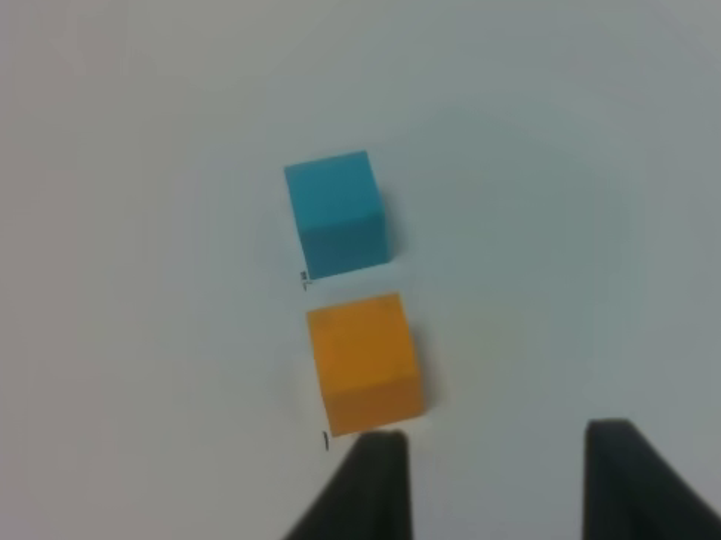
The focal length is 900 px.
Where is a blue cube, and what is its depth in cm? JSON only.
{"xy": [336, 213], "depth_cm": 41.6}
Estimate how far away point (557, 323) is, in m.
0.433
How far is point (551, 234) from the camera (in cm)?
46.8
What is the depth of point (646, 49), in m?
0.562
